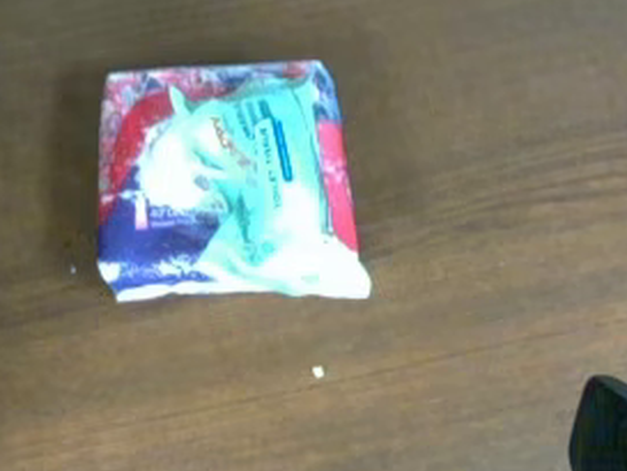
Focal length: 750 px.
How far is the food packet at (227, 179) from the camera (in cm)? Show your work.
Actual span: about 13.0 cm
Edges: (98, 181), (344, 179)
Apparent span = sqrt((344 - 98)^2 + (181 - 179)^2) = 246 px
Distance = focal length * actual span / apparent span = 750 * 13.0 / 246 = 39.6 cm
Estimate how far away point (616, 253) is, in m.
0.41
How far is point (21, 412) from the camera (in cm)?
40.7
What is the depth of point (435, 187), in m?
0.44
